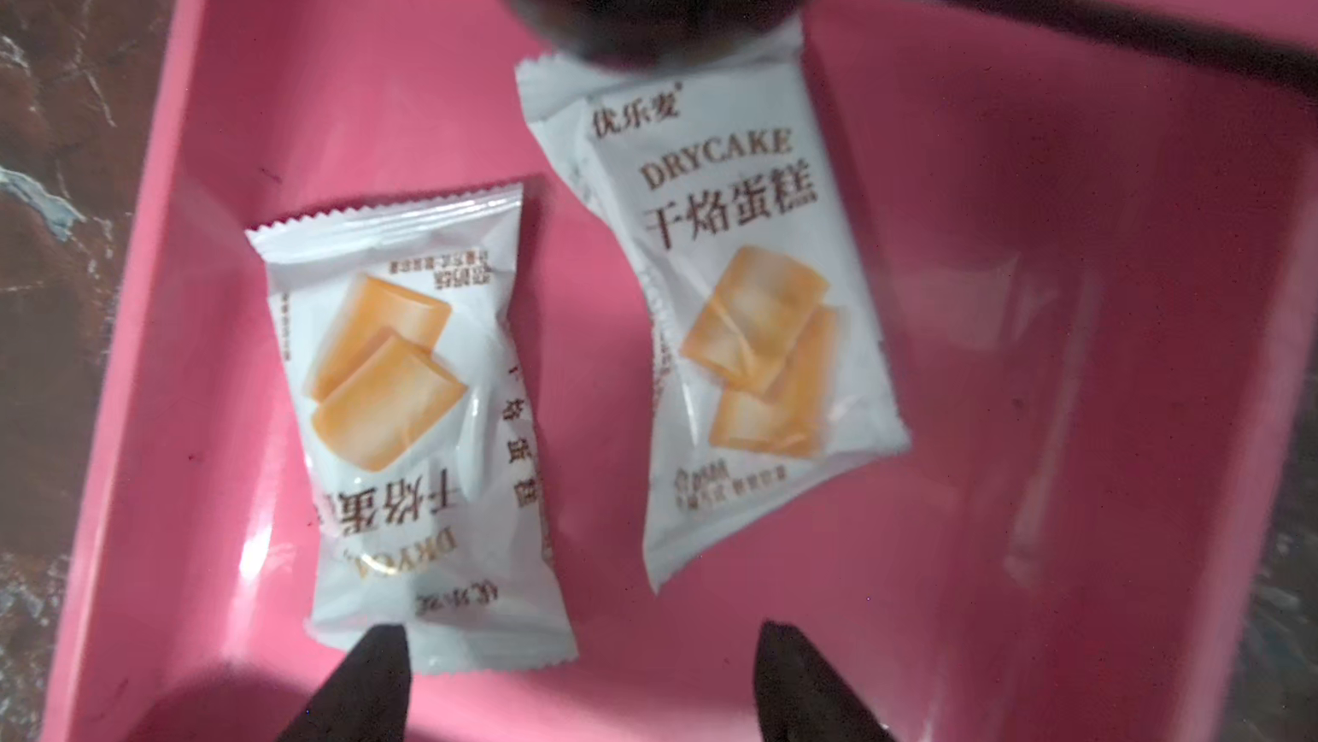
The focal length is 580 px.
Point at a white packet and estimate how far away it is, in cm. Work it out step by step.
Pixel: (390, 285)
Endpoints: (305, 458), (532, 425)
Apparent size = √((532 − 305)² + (458 − 425)²) = 229 px
Real size ≈ 4.4 cm
Distance = focal length × real size / apparent size = 580 × 4.4 / 229 = 11.1 cm
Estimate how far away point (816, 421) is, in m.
0.09
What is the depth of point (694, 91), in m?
0.10
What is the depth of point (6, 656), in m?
0.15
